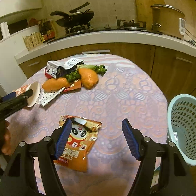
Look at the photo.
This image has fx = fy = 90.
As the crow flies, the orange panda snack bag located at (78, 144) to the surface at (60, 168) is 0.063 m.
The picture puts the orange panda snack bag located at (78, 144) at a depth of 0.153 m.
The actual distance between the surface at (28, 75) and the surface at (60, 61) is close to 0.479 m.
From the lens, the surface at (60, 168) is about 0.127 m away.
The distance between the lens and the surface at (79, 156) is 0.126 m.
